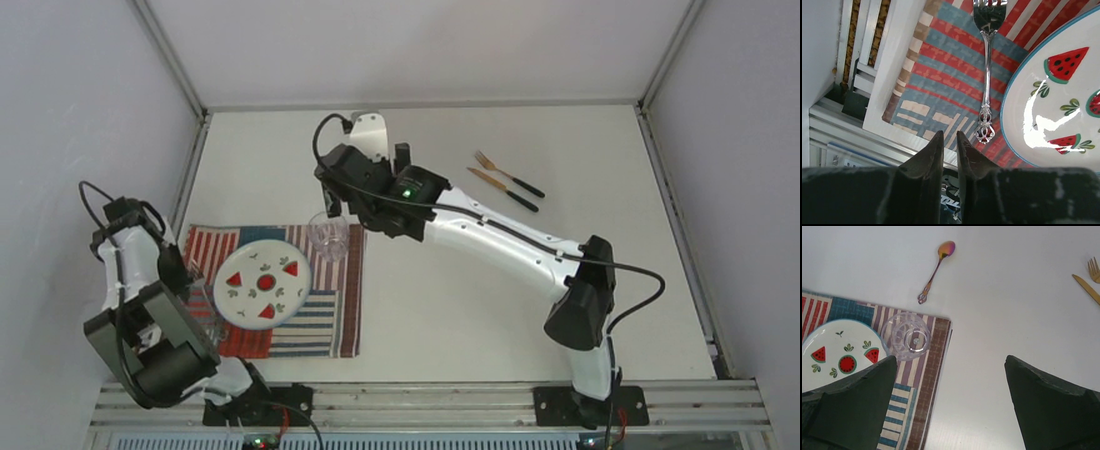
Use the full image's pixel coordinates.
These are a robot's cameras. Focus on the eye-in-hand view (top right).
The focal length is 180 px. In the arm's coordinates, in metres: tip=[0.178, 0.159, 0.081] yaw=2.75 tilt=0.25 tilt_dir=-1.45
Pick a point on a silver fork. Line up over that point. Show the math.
Silver fork: at (987, 70)
Where the gripper would land: (957, 93)
Offset right in the picture ≈ 0.030 m
Offset up in the picture ≈ 0.030 m
Picture right, in the arm's axes = (cos(yaw), sin(yaw)) = (cos(2.75), sin(2.75)) = (-0.924, 0.382)
Picture up, in the arm's axes = (-sin(yaw), cos(yaw)) = (-0.382, -0.924)
Move = offset right × picture right + offset up × picture up = 0.030 × (-0.924, 0.382) + 0.030 × (-0.382, -0.924) = (-0.039, -0.016) m
New position = tip + move = (0.178, 0.159) + (-0.039, -0.016) = (0.139, 0.143) m
Length of the move = √((-0.039)² + (-0.016)²) = 0.042 m
Lined up before the move (within 0.02 m)? 0.042 ≥ 0.02, so no
